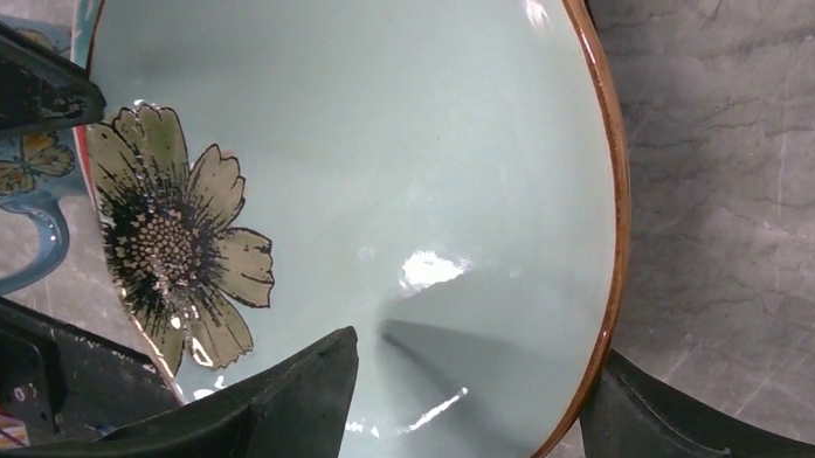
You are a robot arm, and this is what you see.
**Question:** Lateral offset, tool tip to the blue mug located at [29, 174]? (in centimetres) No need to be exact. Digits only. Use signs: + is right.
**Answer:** -20

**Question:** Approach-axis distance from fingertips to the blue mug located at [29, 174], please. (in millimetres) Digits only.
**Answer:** 99

